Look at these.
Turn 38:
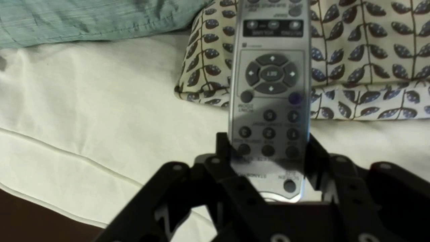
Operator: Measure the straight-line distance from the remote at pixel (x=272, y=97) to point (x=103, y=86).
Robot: 24.7 cm
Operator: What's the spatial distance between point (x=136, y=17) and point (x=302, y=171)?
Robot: 27.9 cm
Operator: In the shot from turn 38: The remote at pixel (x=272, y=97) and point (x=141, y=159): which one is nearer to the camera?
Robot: the remote at pixel (x=272, y=97)
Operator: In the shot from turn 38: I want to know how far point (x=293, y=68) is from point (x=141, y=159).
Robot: 22.3 cm
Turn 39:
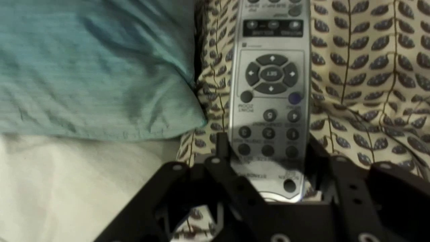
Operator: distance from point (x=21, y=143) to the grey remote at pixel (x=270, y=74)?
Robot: 34.7 cm
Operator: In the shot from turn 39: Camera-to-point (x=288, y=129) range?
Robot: 14.8 cm
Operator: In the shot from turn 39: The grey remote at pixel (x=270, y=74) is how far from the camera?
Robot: 15.0 cm
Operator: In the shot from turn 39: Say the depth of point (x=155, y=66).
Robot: 32.7 cm
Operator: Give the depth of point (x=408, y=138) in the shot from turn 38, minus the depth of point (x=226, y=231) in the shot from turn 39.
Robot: 18.1 cm
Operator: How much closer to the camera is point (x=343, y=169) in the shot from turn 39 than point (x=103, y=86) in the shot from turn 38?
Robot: 20.2 cm
